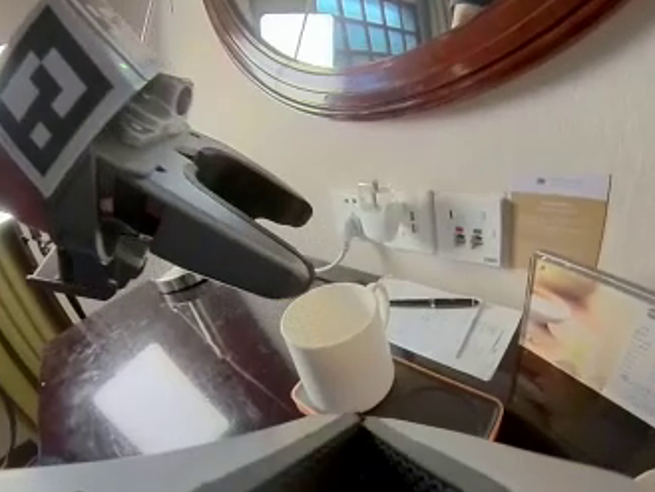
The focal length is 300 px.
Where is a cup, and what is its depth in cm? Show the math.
Pixel: (345, 313)
Edge pixels: (288, 351), (388, 345)
Size in the image = √((388 - 288)² + (351 - 345)²) = 100 px
True size ≈ 7.7 cm
Distance = focal length · true size / size in the image = 300 · 7.7 / 100 = 23.1 cm
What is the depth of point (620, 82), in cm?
19.0
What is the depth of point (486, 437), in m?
0.205
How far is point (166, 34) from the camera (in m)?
0.638
